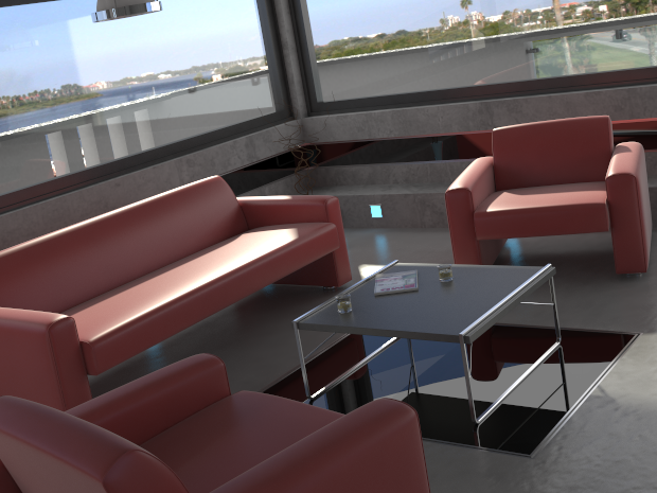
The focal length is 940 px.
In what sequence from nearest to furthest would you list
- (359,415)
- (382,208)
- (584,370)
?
(359,415) → (584,370) → (382,208)

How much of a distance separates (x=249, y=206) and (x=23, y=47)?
1972 millimetres

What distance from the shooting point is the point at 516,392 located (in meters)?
4.59

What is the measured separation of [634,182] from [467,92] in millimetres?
2505

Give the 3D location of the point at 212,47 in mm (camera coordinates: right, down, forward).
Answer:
(-1010, -1737, 8065)

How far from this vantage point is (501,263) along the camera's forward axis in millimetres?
6650

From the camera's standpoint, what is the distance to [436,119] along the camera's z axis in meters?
8.06

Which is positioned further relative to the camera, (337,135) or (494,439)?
(337,135)

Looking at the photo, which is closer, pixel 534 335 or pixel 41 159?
pixel 534 335

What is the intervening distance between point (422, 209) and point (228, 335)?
2.52m

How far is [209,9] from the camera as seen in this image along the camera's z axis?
8.03 metres

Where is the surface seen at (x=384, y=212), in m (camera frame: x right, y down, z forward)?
(0.48, -0.30, 8.18)

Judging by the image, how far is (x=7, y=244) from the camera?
6.23 m

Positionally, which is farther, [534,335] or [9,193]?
[9,193]

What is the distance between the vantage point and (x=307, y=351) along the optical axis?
5563mm

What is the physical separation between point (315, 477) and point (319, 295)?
153 inches

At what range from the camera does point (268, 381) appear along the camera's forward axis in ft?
17.1

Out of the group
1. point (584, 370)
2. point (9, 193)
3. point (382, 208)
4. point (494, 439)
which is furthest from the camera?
point (382, 208)

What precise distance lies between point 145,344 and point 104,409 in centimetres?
162

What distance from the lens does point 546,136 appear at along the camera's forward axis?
6.62m

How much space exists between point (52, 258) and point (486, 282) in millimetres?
2542

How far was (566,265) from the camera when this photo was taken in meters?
6.37

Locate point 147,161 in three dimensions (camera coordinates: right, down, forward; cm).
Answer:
(-144, -67, 739)
